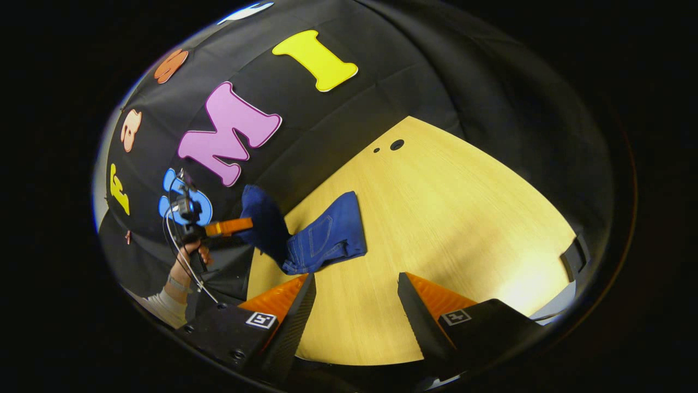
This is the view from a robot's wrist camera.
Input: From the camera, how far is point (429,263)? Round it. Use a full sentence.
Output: The camera sees point (429,263) at a depth of 27 cm.
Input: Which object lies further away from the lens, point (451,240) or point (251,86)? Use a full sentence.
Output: Out of point (451,240) and point (251,86), the one further from the camera is point (251,86).
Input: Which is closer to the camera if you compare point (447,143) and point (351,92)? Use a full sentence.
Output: When point (447,143) and point (351,92) are compared by distance to the camera, the closer is point (447,143).
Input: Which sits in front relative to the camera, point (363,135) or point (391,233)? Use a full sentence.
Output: When point (363,135) and point (391,233) are compared by distance to the camera, the closer is point (391,233).
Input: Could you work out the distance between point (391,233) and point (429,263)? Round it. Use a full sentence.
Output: The distance from point (391,233) to point (429,263) is 12 cm.
